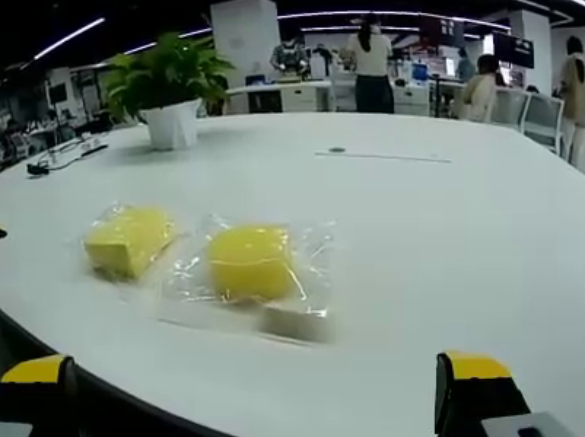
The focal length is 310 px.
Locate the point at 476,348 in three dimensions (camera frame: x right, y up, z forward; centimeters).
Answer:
(14.6, -9.9, 19.2)

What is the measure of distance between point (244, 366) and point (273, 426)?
53 millimetres

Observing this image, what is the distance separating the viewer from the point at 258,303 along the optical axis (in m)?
0.26

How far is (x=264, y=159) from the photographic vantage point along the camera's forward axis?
62.8 cm

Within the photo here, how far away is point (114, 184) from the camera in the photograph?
578 mm

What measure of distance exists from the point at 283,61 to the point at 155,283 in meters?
4.32

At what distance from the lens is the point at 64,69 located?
466.1 centimetres

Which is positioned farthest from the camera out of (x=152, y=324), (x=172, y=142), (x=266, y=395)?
(x=172, y=142)

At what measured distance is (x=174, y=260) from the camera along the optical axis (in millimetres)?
322

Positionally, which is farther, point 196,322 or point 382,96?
point 382,96

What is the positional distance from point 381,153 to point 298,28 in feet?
20.05

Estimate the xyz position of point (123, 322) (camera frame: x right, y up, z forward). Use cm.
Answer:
(-15.0, -9.5, 23.4)

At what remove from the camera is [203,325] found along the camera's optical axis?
0.23 metres

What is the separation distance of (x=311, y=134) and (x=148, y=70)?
46.5 cm

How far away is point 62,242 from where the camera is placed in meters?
0.36

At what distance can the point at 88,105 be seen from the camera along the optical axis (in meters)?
4.84

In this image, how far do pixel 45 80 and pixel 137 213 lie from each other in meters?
6.89

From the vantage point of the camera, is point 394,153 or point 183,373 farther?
point 394,153

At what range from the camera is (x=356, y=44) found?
7.867 feet

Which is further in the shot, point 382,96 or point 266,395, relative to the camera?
point 382,96

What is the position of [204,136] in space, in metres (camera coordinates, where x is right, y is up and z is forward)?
(-0.270, 0.261, 0.911)

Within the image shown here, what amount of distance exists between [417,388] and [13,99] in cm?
703.3

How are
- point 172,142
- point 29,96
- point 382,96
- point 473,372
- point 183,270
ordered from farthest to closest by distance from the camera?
point 29,96, point 382,96, point 172,142, point 183,270, point 473,372
